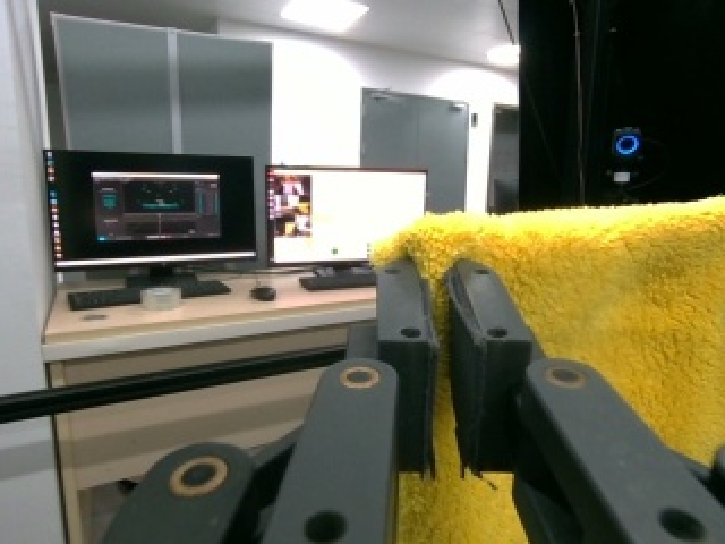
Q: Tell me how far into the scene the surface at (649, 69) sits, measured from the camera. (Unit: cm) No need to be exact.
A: 132 centimetres
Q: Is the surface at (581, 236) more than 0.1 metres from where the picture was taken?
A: yes
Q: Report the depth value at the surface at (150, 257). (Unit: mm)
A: 1605 millimetres
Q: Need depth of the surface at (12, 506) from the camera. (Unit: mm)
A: 1169 millimetres
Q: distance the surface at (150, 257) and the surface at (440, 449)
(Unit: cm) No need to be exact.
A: 166 centimetres
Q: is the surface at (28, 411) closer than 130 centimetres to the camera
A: yes
